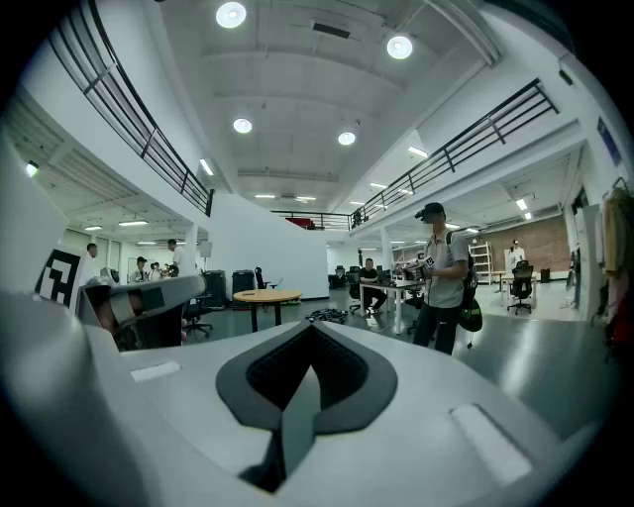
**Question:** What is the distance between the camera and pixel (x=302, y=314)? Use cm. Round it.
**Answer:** Approximately 317 cm

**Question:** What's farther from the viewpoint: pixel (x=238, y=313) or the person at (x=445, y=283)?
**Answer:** Pixel (x=238, y=313)

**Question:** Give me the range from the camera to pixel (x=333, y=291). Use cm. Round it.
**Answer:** Approximately 580 cm

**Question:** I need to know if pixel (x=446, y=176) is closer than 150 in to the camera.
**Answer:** Yes

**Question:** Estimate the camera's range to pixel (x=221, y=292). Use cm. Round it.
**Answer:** Approximately 343 cm

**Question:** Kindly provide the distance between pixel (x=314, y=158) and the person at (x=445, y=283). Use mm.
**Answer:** Approximately 6111 mm

